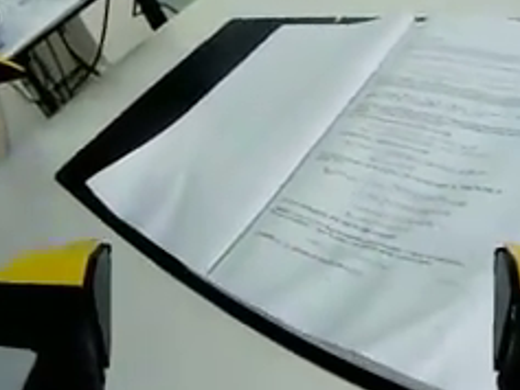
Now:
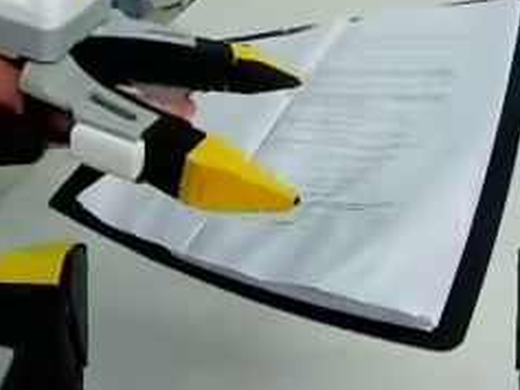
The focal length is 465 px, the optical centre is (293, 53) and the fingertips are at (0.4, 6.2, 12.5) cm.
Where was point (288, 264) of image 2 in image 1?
[333, 316]
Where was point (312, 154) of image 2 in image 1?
[367, 180]
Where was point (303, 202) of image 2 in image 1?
[354, 240]
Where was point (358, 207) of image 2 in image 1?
[420, 258]
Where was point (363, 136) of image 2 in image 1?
[428, 168]
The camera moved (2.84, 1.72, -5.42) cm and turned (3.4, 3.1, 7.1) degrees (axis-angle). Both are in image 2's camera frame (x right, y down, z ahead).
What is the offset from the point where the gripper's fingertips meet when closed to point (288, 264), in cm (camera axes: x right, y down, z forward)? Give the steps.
In image 1: (333, 316)
Lens distortion: too large to triangulate
Estimated depth: about 25.4 cm
Right of the camera: about -0.3 cm
Down from the camera: about 12.4 cm
Offset = (right, down, depth) - fingertips = (-0.3, 12.4, 25.4) - (0.4, 6.2, 12.5) = (-0.7, 6.2, 12.9) cm
If I closed now, would that point be between the fingertips? no
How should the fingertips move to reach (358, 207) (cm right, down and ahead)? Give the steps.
In image 1: (420, 258)
Lens distortion: too large to triangulate
Estimated depth: about 26.9 cm
Right of the camera: about 4.0 cm
Down from the camera: about 9.3 cm
Offset = (right, down, depth) - fingertips = (4.0, 9.3, 26.9) - (0.4, 6.2, 12.5) = (3.6, 3.1, 14.4) cm
If I closed now, would that point be between the fingertips? no
